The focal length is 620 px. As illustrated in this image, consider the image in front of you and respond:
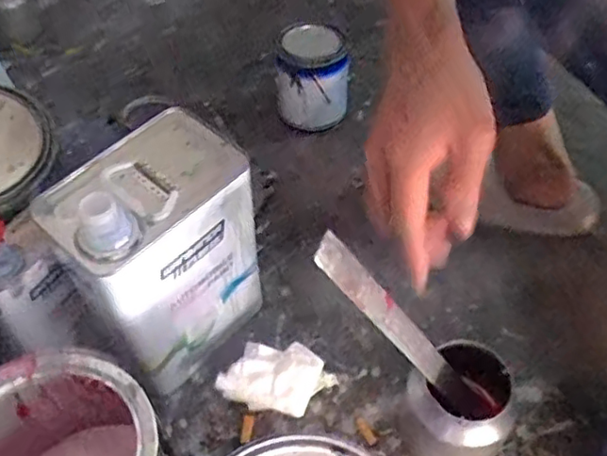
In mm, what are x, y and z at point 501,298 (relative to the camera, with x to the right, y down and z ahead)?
(235, 83, 729)

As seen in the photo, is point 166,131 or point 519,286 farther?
point 519,286

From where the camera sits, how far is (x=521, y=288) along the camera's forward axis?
73.5 cm

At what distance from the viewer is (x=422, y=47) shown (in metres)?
0.40

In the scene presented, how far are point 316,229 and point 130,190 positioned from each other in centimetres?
32.3

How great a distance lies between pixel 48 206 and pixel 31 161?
0.14 meters

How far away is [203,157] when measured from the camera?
52.6 centimetres

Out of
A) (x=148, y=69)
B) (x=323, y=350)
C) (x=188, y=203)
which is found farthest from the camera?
(x=148, y=69)

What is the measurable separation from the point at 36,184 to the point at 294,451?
0.37 meters

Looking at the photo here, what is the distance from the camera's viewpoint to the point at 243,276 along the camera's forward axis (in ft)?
2.04

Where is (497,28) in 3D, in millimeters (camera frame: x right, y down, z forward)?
(210, -216, 668)

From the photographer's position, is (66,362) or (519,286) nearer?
(66,362)

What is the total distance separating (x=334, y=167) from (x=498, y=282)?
0.880 ft

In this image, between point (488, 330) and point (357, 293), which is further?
point (488, 330)

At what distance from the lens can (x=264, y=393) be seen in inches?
25.15

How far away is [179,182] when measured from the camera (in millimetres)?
505

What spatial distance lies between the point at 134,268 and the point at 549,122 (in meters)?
0.52

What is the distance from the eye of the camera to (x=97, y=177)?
0.52 meters

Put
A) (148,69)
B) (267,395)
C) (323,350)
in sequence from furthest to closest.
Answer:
(148,69) → (323,350) → (267,395)

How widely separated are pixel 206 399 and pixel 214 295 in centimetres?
15.9

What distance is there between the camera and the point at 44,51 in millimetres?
1047

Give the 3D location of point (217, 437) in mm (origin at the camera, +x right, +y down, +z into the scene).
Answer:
(-89, 218, 639)

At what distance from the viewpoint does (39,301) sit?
54.9cm
